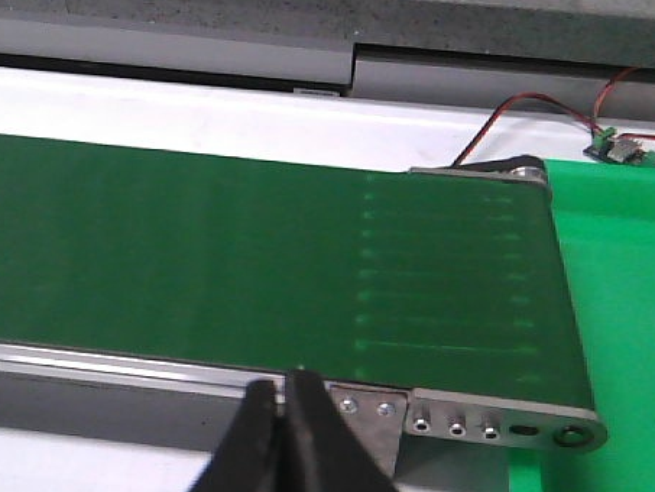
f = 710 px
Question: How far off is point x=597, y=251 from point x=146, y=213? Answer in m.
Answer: Roughly 0.272 m in a straight line.

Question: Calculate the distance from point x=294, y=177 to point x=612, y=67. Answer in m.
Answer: It comes to 0.267 m.

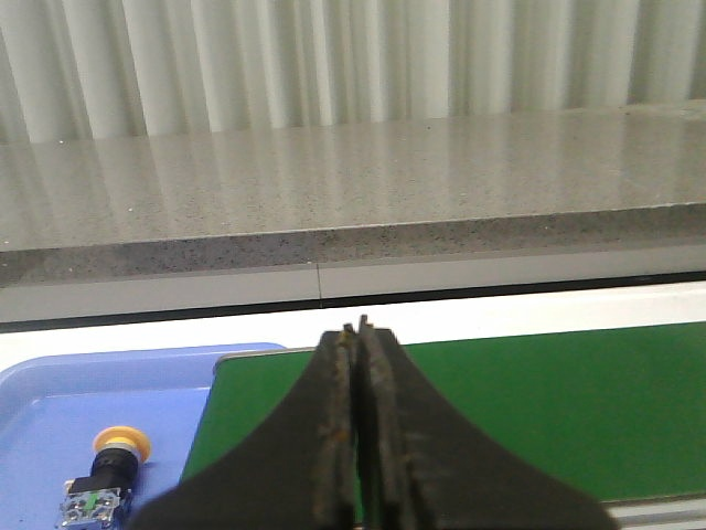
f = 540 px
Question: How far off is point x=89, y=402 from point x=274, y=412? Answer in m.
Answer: Roughly 0.429 m in a straight line.

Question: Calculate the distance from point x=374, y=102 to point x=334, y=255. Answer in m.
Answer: It comes to 0.532 m.

